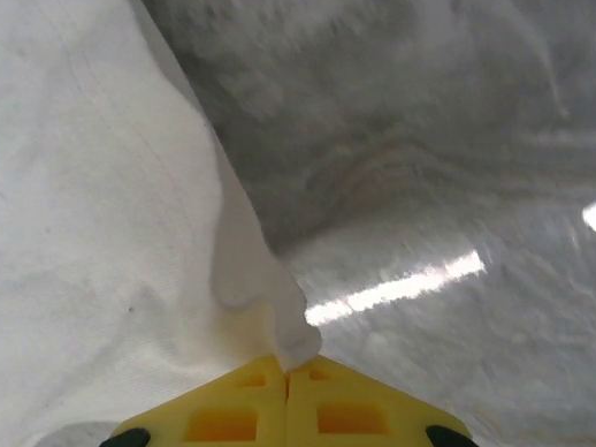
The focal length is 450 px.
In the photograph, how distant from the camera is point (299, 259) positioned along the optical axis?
0.418 ft

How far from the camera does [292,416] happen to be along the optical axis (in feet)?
0.22

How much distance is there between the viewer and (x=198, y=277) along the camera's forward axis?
0.443ft

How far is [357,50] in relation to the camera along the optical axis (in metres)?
0.10

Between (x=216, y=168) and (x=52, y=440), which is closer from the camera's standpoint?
(x=216, y=168)

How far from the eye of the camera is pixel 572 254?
0.11 m

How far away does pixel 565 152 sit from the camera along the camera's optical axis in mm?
103

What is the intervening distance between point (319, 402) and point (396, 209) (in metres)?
0.06

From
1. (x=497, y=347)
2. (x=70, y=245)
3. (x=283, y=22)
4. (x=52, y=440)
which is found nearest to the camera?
(x=283, y=22)

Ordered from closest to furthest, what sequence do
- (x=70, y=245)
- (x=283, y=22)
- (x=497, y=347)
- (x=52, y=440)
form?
(x=283, y=22)
(x=497, y=347)
(x=70, y=245)
(x=52, y=440)

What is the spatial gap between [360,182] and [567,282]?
5.7 centimetres

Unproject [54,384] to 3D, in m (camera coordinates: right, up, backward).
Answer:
(-0.094, -0.062, -0.171)

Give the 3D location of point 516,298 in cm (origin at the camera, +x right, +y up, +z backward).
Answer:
(5.7, -2.0, -11.9)

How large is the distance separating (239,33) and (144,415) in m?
0.09

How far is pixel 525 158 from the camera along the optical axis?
4.15 inches

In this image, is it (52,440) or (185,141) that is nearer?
(185,141)

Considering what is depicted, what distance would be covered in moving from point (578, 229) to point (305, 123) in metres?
0.07

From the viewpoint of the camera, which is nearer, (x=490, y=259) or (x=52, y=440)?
(x=490, y=259)

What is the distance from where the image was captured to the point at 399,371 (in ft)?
0.44

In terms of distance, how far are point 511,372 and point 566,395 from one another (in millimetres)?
16

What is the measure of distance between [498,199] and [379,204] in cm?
2.9

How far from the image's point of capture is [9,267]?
0.504ft

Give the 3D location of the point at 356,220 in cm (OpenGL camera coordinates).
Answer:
(1.5, 0.1, -12.0)
